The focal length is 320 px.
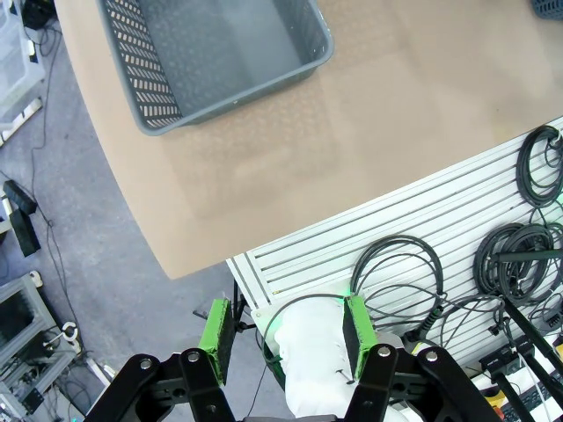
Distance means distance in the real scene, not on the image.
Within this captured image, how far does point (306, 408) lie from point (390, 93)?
472 mm

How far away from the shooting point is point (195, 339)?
5.161 ft

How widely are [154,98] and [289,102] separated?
18.0 cm

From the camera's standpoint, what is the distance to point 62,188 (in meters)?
1.40

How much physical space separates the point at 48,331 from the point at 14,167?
100.0 cm

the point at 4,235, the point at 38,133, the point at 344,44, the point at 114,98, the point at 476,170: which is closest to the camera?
the point at 344,44

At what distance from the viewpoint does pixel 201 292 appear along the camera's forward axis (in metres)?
1.50

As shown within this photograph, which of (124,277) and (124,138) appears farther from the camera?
(124,277)

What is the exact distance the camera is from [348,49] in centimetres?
39.3

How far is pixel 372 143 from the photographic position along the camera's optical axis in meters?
0.42

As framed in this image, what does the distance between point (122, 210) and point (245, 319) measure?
0.79 metres

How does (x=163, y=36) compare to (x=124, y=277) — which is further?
(x=124, y=277)

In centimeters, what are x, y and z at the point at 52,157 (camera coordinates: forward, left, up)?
(136.3, 120.0, 28.9)

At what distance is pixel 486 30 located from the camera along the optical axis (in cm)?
36.2

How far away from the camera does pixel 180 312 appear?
5.049 ft

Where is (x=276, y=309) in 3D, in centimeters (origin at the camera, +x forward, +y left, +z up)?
(65.2, 0.6, -20.4)

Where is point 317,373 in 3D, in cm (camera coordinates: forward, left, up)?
(44.8, -5.8, -24.9)

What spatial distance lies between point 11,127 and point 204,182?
1675 mm

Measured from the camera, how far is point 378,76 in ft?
1.31

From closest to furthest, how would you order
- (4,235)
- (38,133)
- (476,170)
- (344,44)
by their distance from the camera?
(344,44), (476,170), (38,133), (4,235)

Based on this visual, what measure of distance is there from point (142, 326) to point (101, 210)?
67.5 centimetres

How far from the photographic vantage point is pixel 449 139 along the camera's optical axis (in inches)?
16.34
